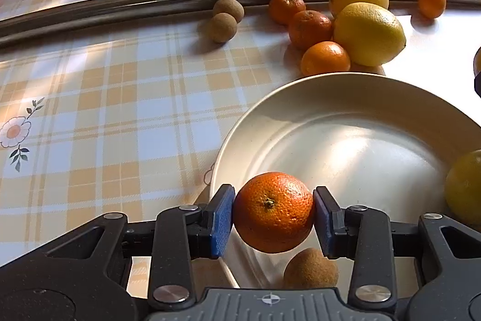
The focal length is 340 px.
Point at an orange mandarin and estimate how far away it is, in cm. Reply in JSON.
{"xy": [274, 212], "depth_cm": 12.7}
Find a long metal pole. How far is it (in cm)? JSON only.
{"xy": [72, 15], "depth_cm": 28.0}
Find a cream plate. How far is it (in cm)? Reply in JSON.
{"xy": [324, 113], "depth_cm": 23.3}
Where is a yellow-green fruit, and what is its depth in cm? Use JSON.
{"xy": [480, 185], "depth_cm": 16.2}
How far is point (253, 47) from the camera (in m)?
0.294
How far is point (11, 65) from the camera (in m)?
0.254
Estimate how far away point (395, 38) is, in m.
0.260
